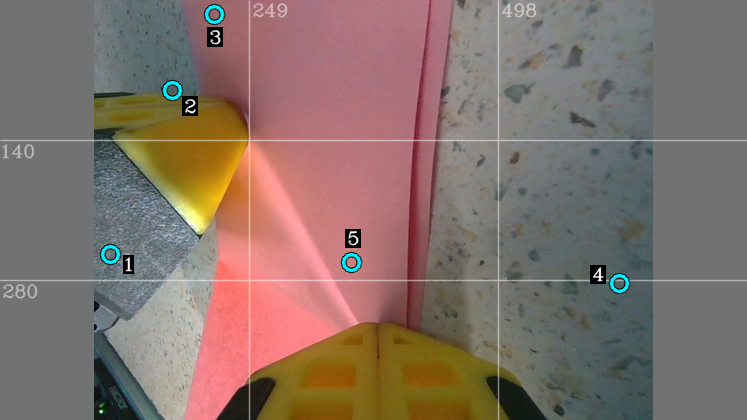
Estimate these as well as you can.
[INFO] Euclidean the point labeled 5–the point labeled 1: 6.4 centimeters
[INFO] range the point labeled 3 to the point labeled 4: 13.9 centimeters
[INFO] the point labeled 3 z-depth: 11.7 centimeters
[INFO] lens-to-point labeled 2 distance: 15.6 centimeters
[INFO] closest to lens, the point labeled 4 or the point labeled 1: The point labeled 4
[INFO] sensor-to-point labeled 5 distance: 9.5 centimeters
